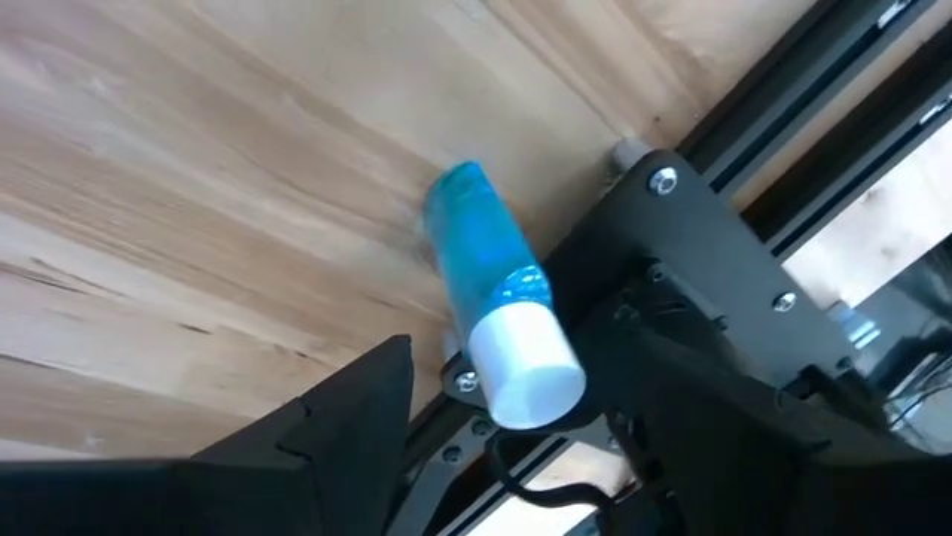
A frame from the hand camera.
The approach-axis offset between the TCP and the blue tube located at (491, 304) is 1 cm.
